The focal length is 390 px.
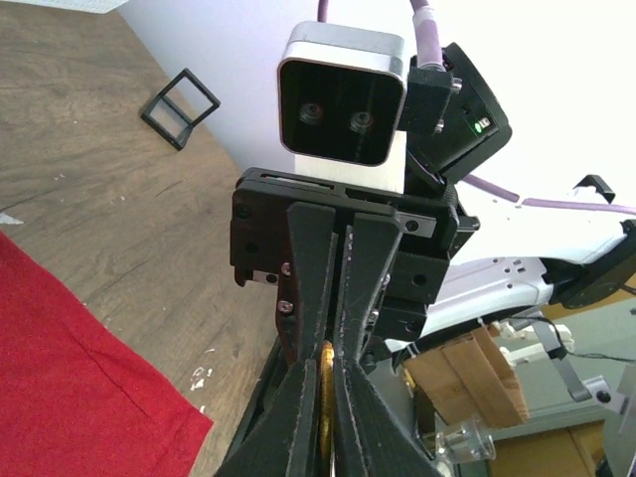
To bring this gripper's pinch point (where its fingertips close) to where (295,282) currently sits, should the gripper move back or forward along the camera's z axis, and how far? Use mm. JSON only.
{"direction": "forward", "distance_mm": 43}

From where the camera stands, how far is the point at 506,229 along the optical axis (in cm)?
31.9

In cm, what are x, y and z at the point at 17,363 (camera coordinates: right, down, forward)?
(-21.8, 8.7, 27.5)

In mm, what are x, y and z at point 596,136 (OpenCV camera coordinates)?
(459, -176, 644)

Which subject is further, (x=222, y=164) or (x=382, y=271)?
(x=222, y=164)

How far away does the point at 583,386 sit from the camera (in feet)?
2.410

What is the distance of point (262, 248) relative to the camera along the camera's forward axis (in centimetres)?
18.7

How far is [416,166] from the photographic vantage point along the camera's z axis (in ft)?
0.765

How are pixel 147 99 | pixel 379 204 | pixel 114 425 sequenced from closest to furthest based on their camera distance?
pixel 379 204
pixel 114 425
pixel 147 99

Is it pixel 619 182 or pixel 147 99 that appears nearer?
pixel 147 99

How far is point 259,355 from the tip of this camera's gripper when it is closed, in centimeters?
42.9

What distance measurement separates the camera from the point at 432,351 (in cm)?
84.2

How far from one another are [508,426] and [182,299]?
2.638 ft

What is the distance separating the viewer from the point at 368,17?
2.086ft

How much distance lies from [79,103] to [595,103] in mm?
753

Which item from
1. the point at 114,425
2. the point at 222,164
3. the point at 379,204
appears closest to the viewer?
the point at 379,204

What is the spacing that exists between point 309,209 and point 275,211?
0.019m

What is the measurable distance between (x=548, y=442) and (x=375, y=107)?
323.5 cm

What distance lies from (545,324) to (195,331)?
665mm

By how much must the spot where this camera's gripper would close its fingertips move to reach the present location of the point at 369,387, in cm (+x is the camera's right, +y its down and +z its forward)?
(0.9, -0.6, -1.9)

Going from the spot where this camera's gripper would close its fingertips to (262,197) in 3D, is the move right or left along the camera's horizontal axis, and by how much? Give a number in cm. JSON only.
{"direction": "left", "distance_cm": 2.6}

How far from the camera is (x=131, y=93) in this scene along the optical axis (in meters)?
0.550

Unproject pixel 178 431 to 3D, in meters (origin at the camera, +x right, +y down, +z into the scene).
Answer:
(-0.130, 0.172, 0.349)

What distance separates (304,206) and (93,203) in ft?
1.106

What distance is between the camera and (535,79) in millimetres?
625

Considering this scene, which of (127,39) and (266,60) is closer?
(127,39)

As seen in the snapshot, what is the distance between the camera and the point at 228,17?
2.191 feet
